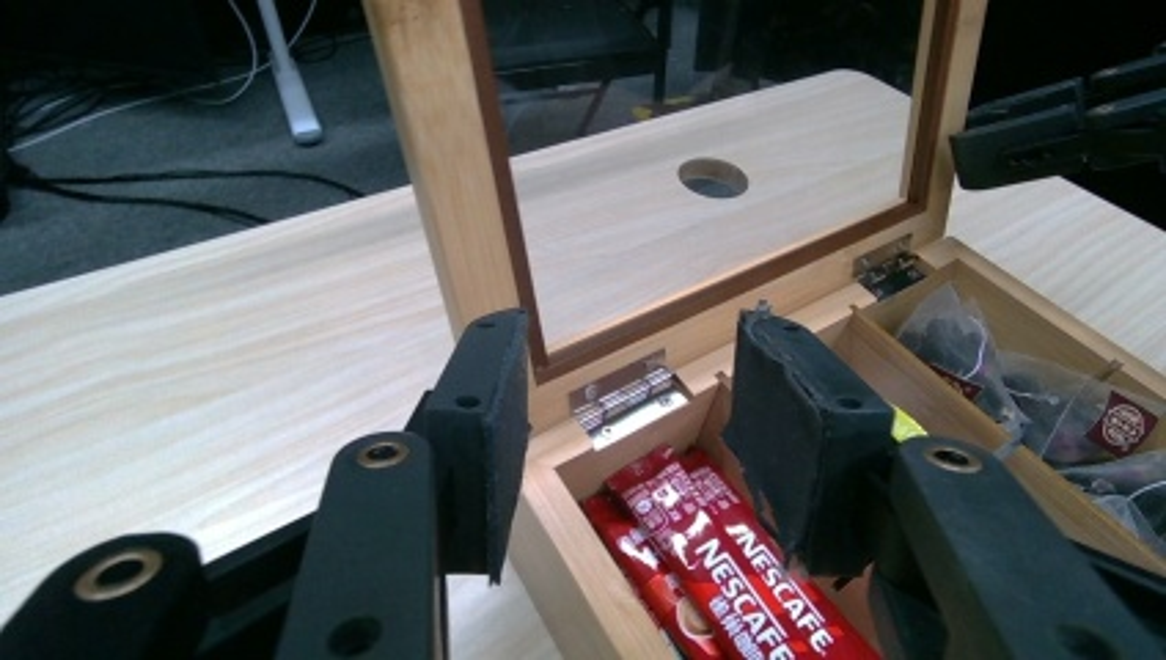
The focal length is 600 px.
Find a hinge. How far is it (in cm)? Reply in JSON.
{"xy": [889, 270], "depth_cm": 25.0}
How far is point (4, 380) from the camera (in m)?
0.269
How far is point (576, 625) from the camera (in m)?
0.174
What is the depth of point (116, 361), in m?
0.280
